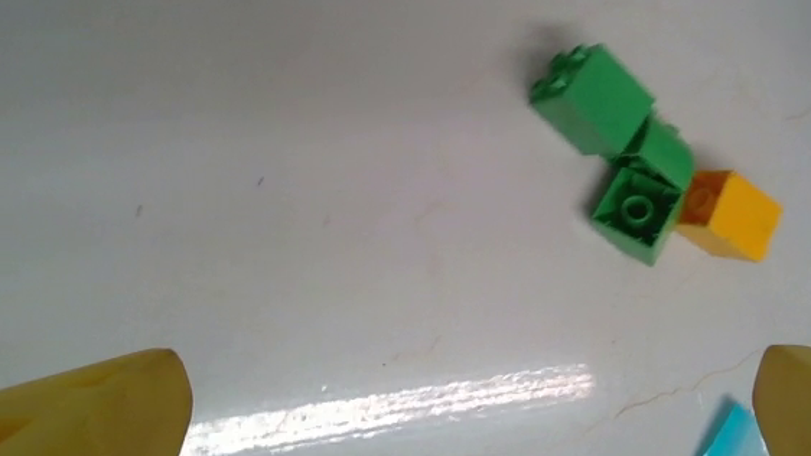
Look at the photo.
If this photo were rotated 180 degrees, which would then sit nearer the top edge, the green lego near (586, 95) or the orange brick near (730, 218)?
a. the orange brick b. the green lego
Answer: a.
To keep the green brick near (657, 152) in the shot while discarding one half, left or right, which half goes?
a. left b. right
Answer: a.
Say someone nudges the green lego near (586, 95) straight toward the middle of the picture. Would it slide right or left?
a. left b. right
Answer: a.
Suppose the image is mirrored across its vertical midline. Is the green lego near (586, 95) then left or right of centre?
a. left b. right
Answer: a.
